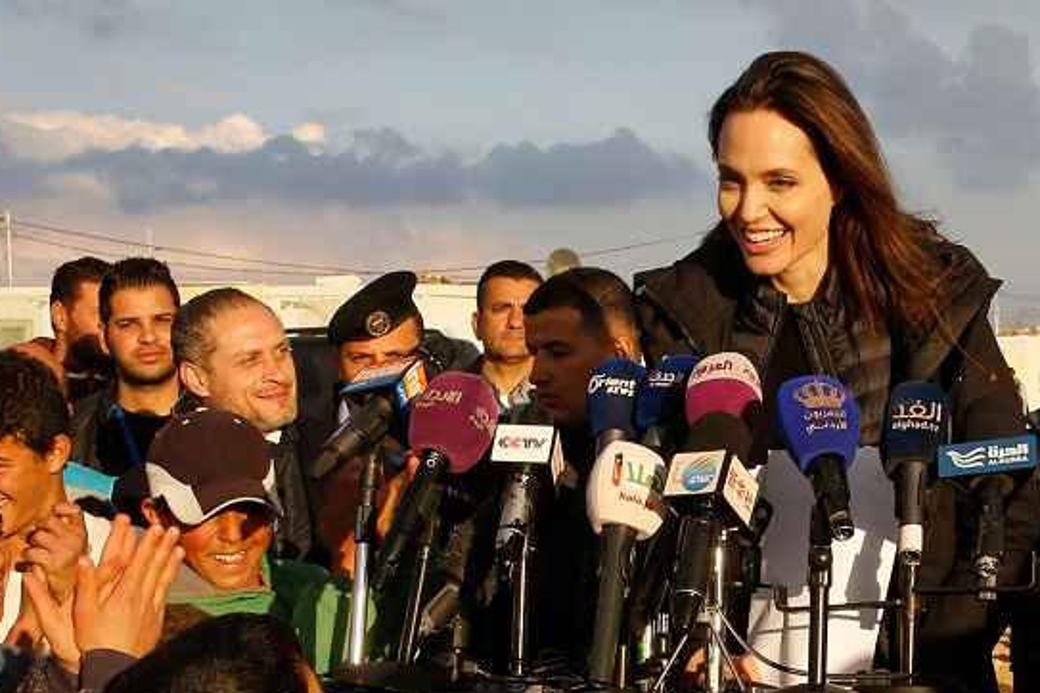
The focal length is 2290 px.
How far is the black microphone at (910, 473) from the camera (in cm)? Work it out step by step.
Edges: (926, 381), (905, 550)
Physical size across the line of sight ≈ 33.6 cm
Size in pixels = √((926 - 905)² + (550 - 381)²) = 170 px
Depth = focal length × physical size / size in pixels = 2290 × 33.6 / 170 = 452.6 cm
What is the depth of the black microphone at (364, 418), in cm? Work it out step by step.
Edges: (422, 359), (312, 476)
Physical size across the line of sight ≈ 38.8 cm
Size in pixels = √((422 - 312)² + (476 - 359)²) = 161 px
Depth = focal length × physical size / size in pixels = 2290 × 38.8 / 161 = 551.9 cm
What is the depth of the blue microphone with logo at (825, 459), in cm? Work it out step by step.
Edges: (833, 377), (833, 539)
Physical size across the line of sight ≈ 31.6 cm
Size in pixels = 539 - 377 = 162 px
Depth = focal length × physical size / size in pixels = 2290 × 31.6 / 162 = 446.7 cm
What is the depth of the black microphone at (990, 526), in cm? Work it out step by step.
Edges: (975, 440), (996, 597)
Physical size across the line of sight ≈ 31.2 cm
Size in pixels = √((996 - 975)² + (597 - 440)²) = 158 px
Depth = focal length × physical size / size in pixels = 2290 × 31.2 / 158 = 452.2 cm
